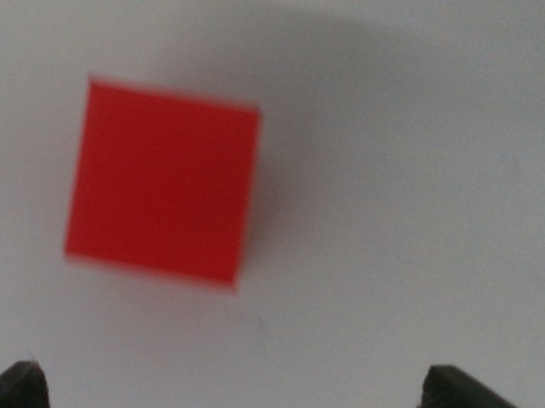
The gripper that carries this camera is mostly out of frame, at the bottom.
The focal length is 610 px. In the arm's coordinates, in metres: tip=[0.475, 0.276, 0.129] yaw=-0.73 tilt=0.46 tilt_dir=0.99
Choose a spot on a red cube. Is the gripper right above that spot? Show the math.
Red cube: pixel (166, 164)
Spot straight below the gripper: (240, 358)
Offset right in the picture ~ -0.021 m
Offset up in the picture ~ 0.059 m
Picture right, in the arm's axes = (cos(yaw), sin(yaw)) = (cos(-0.73), sin(-0.73)) = (0.745, -0.667)
Picture up, in the arm's axes = (-sin(yaw), cos(yaw)) = (0.667, 0.745)
Move = offset right * picture right + offset up * picture up = -0.021 * (0.745, -0.667) + 0.059 * (0.667, 0.745) = (0.024, 0.058) m
Target = tip + move = (0.475, 0.276) + (0.024, 0.058) = (0.499, 0.334) m
Length of the move = sqrt(0.024**2 + 0.058**2) = 0.063 m
Lined up (within 0.02 m)? 0.063 >= 0.02, so no
